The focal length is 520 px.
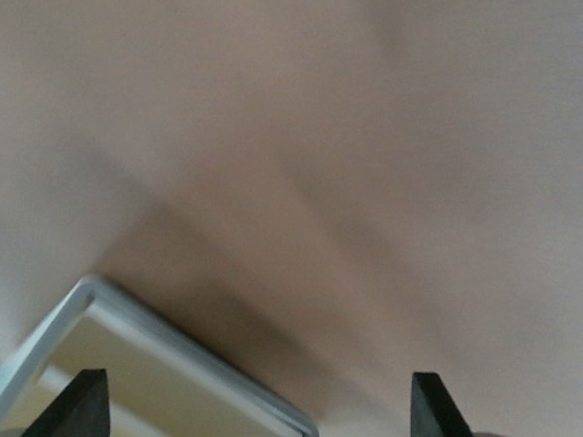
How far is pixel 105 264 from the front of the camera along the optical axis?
0.436m

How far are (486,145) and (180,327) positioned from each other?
1.107ft

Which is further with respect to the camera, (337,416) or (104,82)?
(337,416)

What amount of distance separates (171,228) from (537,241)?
232 millimetres

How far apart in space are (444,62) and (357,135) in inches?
2.23

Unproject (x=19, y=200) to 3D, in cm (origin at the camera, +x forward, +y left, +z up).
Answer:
(40.8, 21.7, 1.4)

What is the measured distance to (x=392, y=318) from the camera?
0.348m

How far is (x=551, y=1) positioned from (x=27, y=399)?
426 millimetres

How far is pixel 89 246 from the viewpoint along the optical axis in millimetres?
422

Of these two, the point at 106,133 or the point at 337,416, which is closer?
the point at 106,133

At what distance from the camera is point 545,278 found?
0.898 ft

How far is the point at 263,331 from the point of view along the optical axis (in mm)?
424

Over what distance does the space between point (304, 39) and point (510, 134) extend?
9.9 centimetres

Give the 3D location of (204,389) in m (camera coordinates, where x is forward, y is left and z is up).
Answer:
(0.495, 0.083, -0.164)

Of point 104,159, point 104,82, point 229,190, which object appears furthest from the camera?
point 104,159

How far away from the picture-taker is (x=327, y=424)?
0.516m

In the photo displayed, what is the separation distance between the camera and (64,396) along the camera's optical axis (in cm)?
13.2

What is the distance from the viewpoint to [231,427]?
1.734 ft

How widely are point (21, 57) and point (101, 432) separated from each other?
23.3 centimetres

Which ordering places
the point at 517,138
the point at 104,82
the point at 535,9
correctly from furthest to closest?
the point at 104,82
the point at 517,138
the point at 535,9

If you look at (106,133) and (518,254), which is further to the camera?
(106,133)

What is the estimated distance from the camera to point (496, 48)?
196 mm

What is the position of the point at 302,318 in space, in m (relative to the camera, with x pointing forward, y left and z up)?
(0.388, -0.008, -0.075)
